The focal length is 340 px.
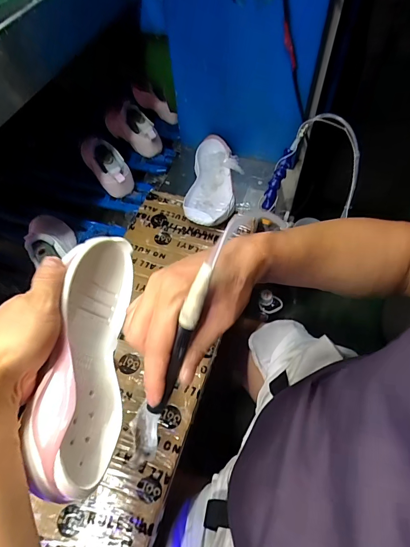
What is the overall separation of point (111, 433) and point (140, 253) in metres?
0.39

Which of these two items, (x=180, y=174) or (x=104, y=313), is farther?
(x=180, y=174)

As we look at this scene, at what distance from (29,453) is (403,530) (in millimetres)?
245

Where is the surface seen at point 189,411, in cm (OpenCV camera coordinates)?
(-2.3, 20.3, 50.4)

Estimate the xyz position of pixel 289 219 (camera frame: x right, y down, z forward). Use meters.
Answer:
(0.190, -0.121, 0.767)

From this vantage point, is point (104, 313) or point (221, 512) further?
point (221, 512)

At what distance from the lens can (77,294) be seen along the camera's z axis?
336mm

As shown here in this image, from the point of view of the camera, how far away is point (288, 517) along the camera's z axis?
0.27 metres

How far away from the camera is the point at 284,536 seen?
0.26 metres

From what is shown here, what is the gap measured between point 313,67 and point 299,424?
77.0cm

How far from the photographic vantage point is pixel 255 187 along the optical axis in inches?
29.98

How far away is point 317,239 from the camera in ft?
1.10

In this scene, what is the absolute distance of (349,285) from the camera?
36.0 cm

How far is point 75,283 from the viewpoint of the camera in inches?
13.22

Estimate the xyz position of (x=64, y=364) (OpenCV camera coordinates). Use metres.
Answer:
(-0.113, 0.073, 0.275)

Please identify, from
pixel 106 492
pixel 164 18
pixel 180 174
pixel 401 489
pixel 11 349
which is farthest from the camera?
pixel 180 174

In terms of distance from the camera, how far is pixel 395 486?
210 mm

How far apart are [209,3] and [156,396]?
652 mm

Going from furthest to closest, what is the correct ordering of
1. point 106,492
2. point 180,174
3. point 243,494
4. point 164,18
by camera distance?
point 180,174, point 164,18, point 106,492, point 243,494

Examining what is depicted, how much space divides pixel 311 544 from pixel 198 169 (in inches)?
26.58

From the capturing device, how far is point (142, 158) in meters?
0.86

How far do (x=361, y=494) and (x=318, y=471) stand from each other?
0.05 m

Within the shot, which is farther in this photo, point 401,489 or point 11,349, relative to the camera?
point 11,349
